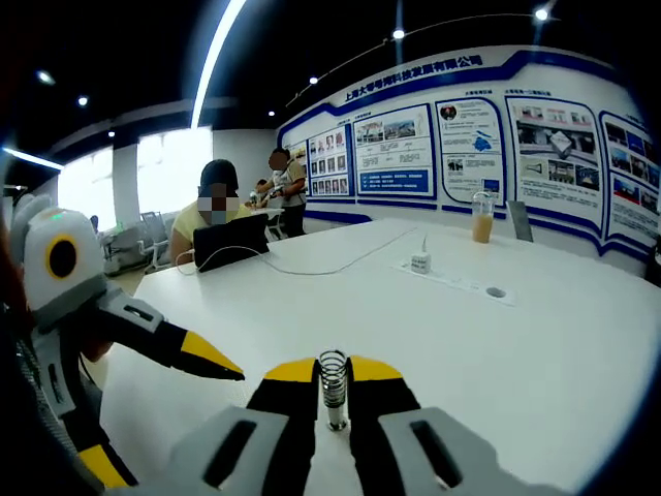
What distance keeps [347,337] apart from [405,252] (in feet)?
1.228

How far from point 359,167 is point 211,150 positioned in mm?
3157

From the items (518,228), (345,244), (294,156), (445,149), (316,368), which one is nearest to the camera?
(316,368)

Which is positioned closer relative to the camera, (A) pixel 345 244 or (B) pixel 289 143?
(A) pixel 345 244

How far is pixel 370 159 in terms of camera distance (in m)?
2.587

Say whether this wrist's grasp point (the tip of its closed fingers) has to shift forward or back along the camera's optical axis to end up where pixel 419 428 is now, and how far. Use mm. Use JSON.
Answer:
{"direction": "back", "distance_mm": 78}

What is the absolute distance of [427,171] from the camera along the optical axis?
2.028 meters

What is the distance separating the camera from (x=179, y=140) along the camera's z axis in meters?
3.072

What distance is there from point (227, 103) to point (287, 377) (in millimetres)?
4671

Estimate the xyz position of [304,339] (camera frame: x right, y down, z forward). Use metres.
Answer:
(-0.038, 0.105, 0.257)

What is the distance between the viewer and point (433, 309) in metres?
0.298

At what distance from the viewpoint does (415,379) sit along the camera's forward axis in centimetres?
17.9

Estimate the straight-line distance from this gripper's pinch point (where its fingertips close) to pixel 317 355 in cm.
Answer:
11.4

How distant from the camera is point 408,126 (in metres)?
2.003

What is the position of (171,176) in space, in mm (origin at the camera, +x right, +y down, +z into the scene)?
(-3200, -1569, 3189)

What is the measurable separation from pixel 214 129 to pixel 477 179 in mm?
4694

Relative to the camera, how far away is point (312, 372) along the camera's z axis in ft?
0.280

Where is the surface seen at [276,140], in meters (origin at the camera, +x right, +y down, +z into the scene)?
(-1.353, -2.695, 4.424)

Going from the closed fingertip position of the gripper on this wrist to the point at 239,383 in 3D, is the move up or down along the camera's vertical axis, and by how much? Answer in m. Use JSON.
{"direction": "down", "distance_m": 0.070}

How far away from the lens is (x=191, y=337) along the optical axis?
11.7 cm

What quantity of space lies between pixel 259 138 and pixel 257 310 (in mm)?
4967

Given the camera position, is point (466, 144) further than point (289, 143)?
No

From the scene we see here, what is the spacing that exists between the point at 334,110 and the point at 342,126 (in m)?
0.365

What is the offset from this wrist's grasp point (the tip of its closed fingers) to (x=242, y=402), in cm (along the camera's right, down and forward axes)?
(-9.1, 7.7, 3.2)

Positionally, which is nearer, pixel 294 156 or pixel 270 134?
pixel 294 156

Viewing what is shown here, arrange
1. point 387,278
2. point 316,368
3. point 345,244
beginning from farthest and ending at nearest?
point 345,244, point 387,278, point 316,368

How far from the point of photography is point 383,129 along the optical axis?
7.448 ft
